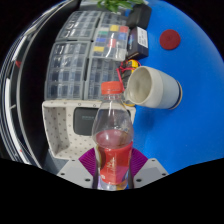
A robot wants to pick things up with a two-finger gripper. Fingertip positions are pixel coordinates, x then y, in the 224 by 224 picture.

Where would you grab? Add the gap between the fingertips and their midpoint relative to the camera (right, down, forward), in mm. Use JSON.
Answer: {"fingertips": [[144, 108], [152, 66]], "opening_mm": 90, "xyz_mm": [72, -47, 156]}

